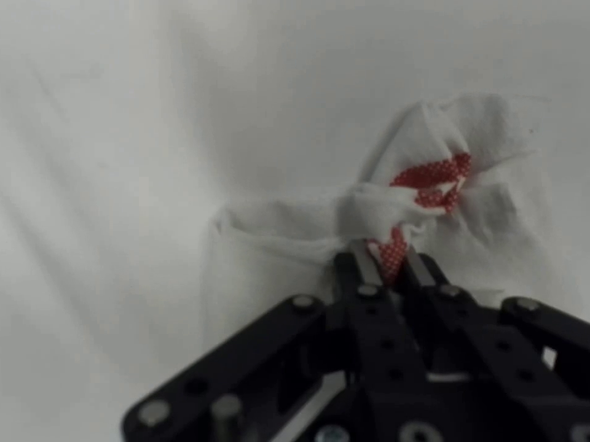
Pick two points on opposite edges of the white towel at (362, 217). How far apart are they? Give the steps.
Real size ≈ 13.2 cm
Edge pixels: (210, 235), (544, 197)
Size in the image = sqrt((544 - 210)^2 + (235 - 197)^2) = 336 px
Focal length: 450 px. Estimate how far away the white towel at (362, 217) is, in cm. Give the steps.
Distance from the camera = focal length * real size / size in the image = 450 * 13.2 / 336 = 17.7 cm
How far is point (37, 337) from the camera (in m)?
0.20
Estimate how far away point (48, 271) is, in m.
0.19
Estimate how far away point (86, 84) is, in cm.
16.9
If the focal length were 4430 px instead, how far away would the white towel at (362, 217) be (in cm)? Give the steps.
Distance from the camera = focal length * real size / size in the image = 4430 * 13.2 / 336 = 174.0 cm
